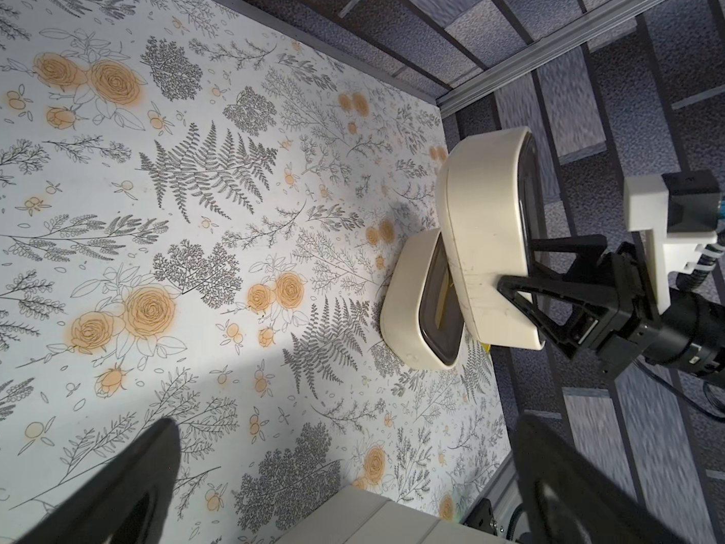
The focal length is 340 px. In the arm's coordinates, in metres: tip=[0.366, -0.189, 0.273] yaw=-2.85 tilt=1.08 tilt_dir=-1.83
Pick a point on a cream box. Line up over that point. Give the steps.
Cream box: pixel (485, 229)
Where the gripper would land: (111, 401)
Offset right in the image ≈ 0.200 m
Offset up in the image ≈ 0.126 m
Image right, in the arm's axes = (cos(yaw), sin(yaw)) = (cos(-2.85), sin(-2.85)) = (-0.958, -0.287)
Image up, in the arm's axes = (-sin(yaw), cos(yaw)) = (0.287, -0.958)
Move = offset right · image right + offset up · image up = 0.200 · (-0.958, -0.287) + 0.126 · (0.287, -0.958) = (-0.155, -0.178) m
New position = tip + move = (0.366, -0.189) + (-0.155, -0.178) = (0.211, -0.367) m
Length of the move = √((-0.155)² + (-0.178)²) = 0.236 m
Lined up to begin with (within 0.02 m)? 0.236 ≥ 0.02, so no
